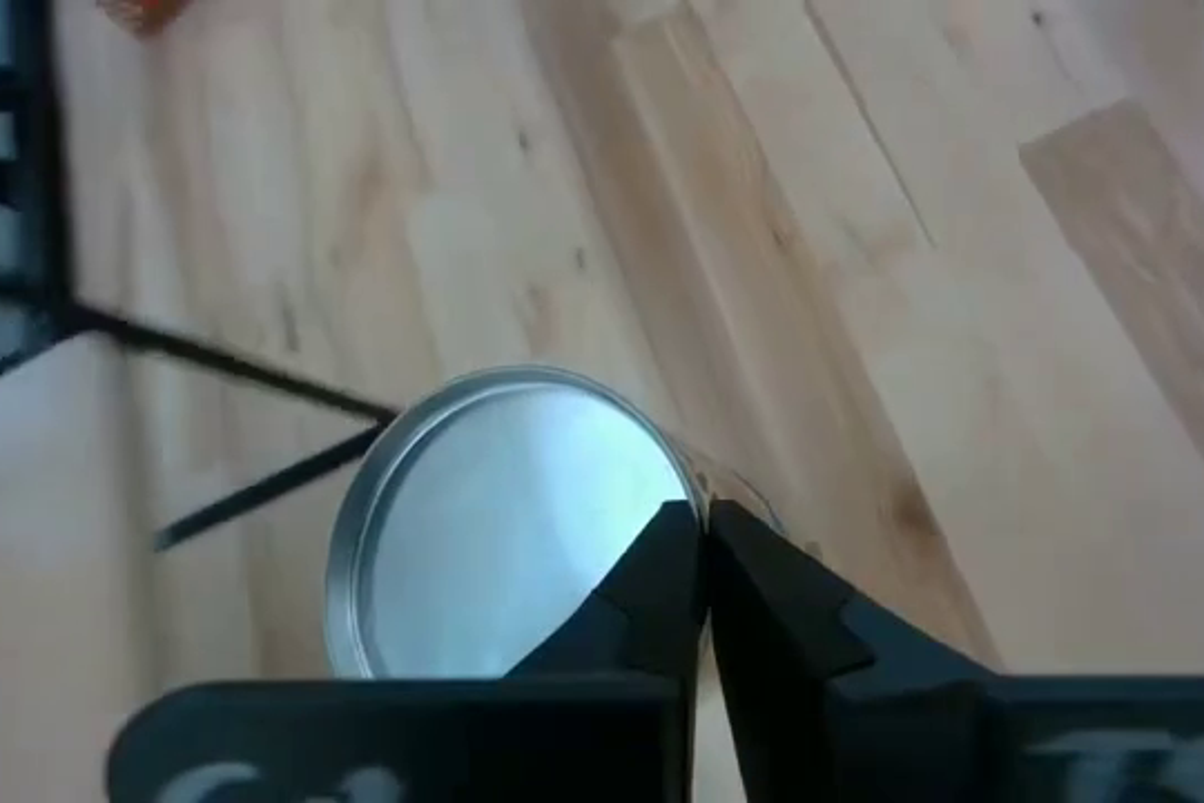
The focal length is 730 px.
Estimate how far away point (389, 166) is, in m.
0.386
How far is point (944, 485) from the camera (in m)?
0.266
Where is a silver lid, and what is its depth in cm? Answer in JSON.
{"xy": [520, 476], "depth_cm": 12.1}
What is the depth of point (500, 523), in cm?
12.1
